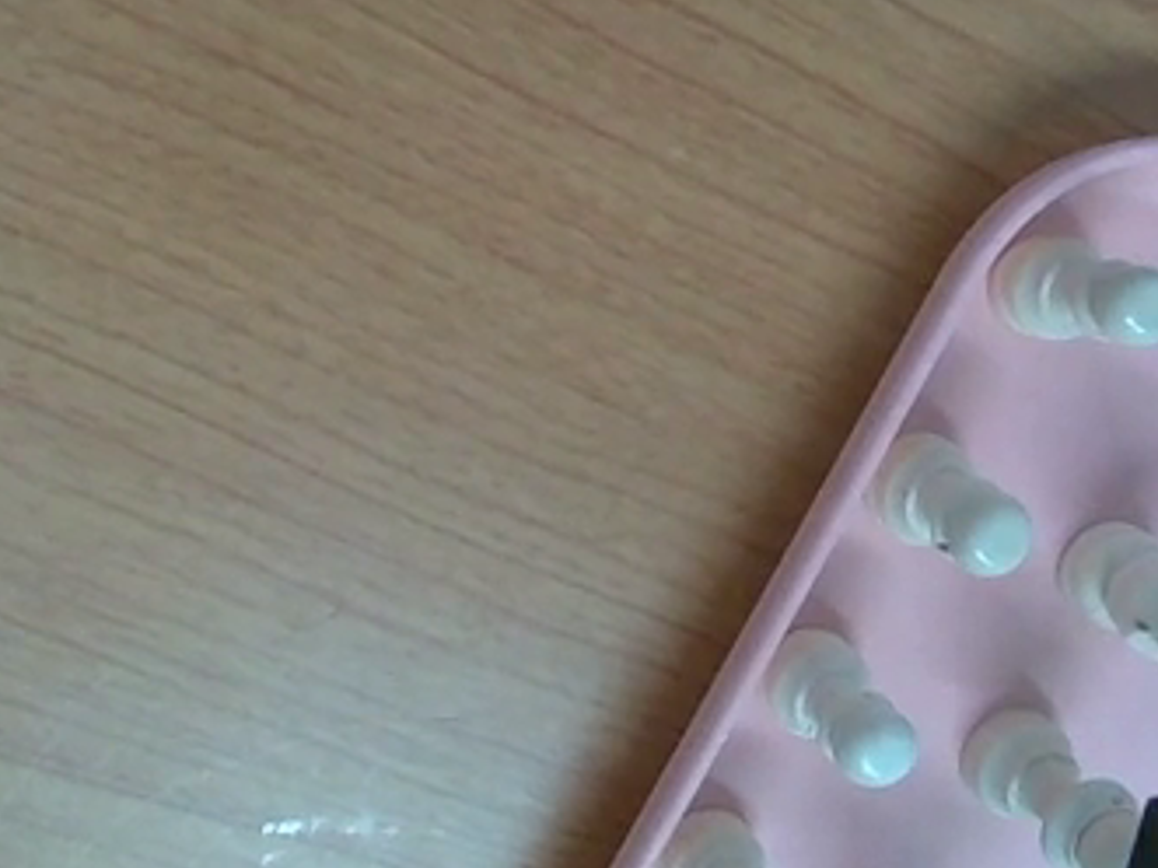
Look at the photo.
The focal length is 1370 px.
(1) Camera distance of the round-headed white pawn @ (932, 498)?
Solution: 7.5 inches
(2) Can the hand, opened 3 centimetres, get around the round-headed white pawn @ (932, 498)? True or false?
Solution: true
